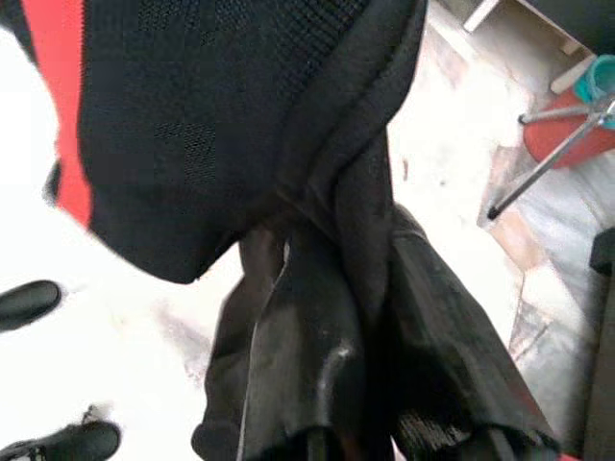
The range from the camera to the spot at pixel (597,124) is 0.859 meters.
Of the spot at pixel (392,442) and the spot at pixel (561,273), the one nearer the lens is the spot at pixel (392,442).
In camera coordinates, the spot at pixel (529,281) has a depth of 0.972 meters.
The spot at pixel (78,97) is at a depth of 0.095 meters.
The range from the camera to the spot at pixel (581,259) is 1.029 meters.
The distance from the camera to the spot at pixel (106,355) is 0.684 meters.
